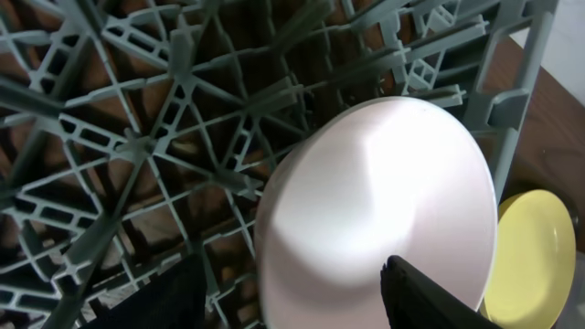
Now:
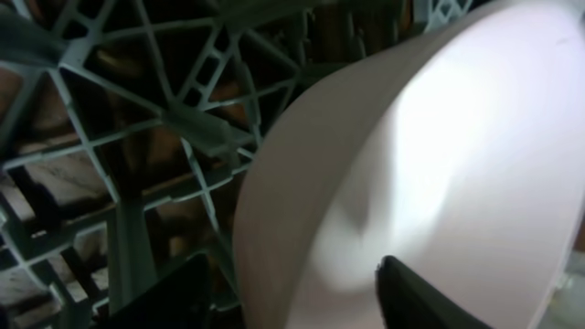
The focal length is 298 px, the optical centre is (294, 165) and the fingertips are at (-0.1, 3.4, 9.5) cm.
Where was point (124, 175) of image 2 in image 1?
[189, 221]
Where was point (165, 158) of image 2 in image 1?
[215, 207]
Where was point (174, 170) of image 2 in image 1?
[221, 215]
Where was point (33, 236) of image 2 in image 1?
[136, 265]
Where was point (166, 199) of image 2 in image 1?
[218, 235]
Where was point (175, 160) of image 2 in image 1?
[222, 208]
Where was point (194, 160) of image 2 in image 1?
[235, 206]
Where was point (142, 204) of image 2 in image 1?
[201, 240]
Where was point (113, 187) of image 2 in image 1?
[183, 229]
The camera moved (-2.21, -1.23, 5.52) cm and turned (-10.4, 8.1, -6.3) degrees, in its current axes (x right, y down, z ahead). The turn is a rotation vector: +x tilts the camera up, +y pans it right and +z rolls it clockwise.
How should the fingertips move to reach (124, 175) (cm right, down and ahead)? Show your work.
In image 1: (189, 221)
Lens distortion: small
With the camera's turn undone = (189, 221) rotated by (10.4, -8.1, 6.3) degrees = (138, 153)
Shift in y = 153 − 175 = -22 px
Pixels from centre = 153 − 165 = -12 px
Depth = (focal length × move down − pixels from centre × move ahead) ÷ shift = (298 × (-1.23) − (-12) × 5.52) ÷ (-22) = (-366.54 − (-66.24)) ÷ (-22) = -300.3 ÷ (-22) = 13.7 cm
Right of the camera = (x − centre x) × depth ÷ focal length = (124 − 294) × 13.7 ÷ 298 = -7.8 cm
Down from the camera = (y − centre y) × depth ÷ focal length = (175 − 165) × 13.7 ÷ 298 = 0.5 cm
From the fingertips = (right, down, depth) − fingertips = (-7.8, 0.5, 13.7) − (-0.1, 3.4, 9.5) = (-7.7, -2.9, 4.2) cm
Between the fingers? no
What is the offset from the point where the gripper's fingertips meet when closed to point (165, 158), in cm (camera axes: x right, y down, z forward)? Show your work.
In image 1: (215, 207)
Lens distortion: small
With the camera's turn undone = (215, 207) rotated by (10.4, -8.1, 6.3) degrees = (167, 142)
Shift in y = 142 − 158 = -16 px
Pixels from centre = 142 − 165 = -23 px
Depth = (focal length × move down − pixels from centre × move ahead) ÷ shift = (298 × (-1.23) − (-23) × 5.52) ÷ (-16) = (-366.54 − (-126.96)) ÷ (-16) = -239.58 ÷ (-16) = 15.0 cm
Right of the camera = (x − centre x) × depth ÷ focal length = (165 − 294) × 15.0 ÷ 298 = -6.5 cm
Down from the camera = (y − centre y) × depth ÷ focal length = (158 − 165) × 15.0 ÷ 298 = -0.4 cm
From the fingertips = (right, down, depth) − fingertips = (-6.5, -0.4, 15.0) − (-0.1, 3.4, 9.5) = (-6.4, -3.8, 5.5) cm
Between the fingers? no
